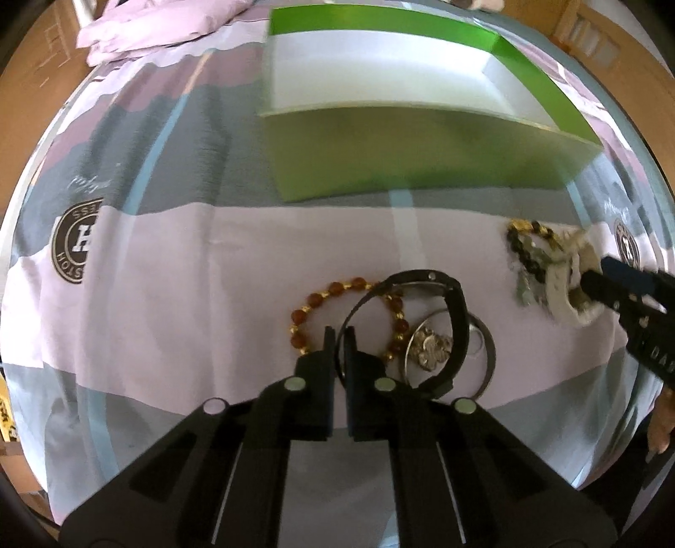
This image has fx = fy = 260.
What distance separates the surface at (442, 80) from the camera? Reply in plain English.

It's about 21.7cm away.

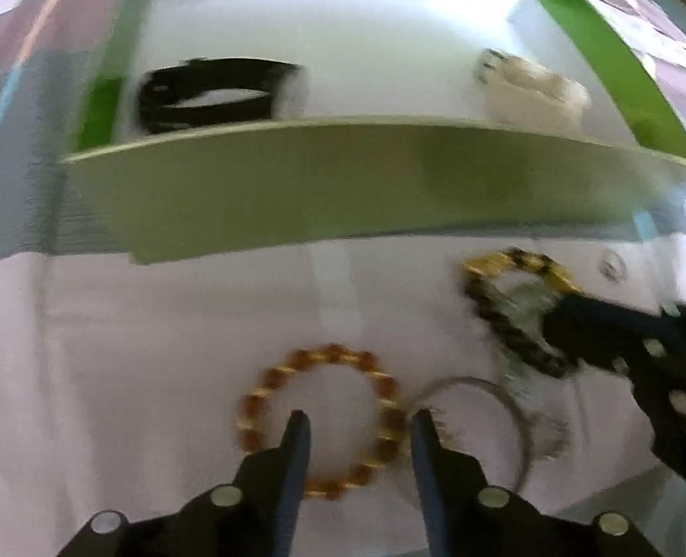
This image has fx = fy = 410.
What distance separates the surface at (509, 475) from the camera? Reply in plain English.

It's about 14.4cm away.

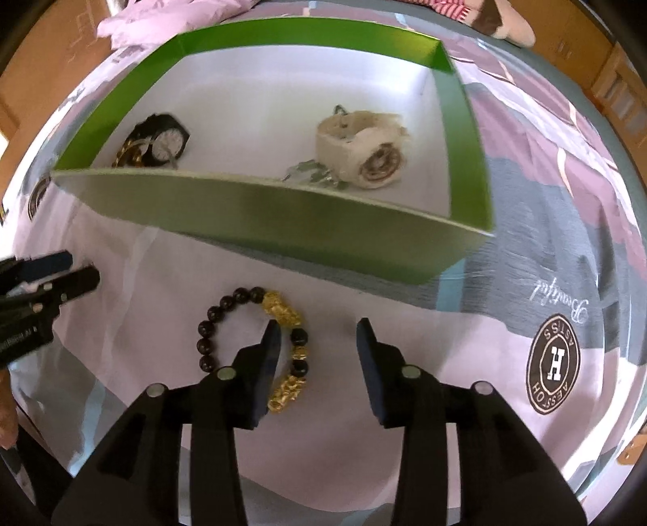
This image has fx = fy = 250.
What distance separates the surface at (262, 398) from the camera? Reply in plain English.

It's about 7.7cm away.

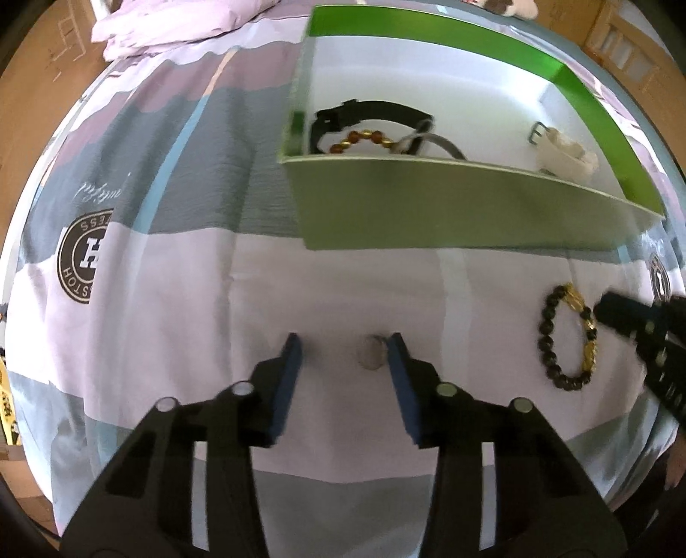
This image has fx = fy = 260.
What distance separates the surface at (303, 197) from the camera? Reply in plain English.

It's about 9.4cm away.

